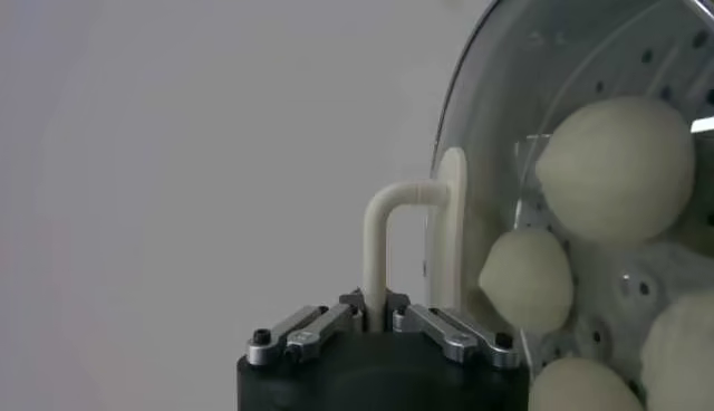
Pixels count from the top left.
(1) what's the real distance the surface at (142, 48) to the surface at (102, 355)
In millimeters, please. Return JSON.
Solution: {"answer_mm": 422}
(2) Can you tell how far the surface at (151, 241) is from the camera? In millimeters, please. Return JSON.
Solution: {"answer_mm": 501}
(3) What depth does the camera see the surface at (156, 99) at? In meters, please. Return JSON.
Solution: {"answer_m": 0.493}
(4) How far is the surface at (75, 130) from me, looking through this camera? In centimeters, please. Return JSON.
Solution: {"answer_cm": 49.1}
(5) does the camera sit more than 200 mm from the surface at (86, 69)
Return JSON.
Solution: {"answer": true}
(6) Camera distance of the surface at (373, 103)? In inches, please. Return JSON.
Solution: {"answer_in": 19.8}
